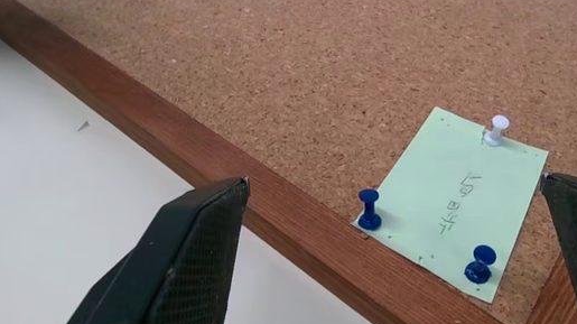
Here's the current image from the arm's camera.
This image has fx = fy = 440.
* **the green note at (461, 202) width (real) (centimeters):** 5
* **the white pin at (496, 127) distance from the green note at (461, 202) (centimeters):** 4
* **distance from camera to the white pin at (496, 127) (centimeters):** 17
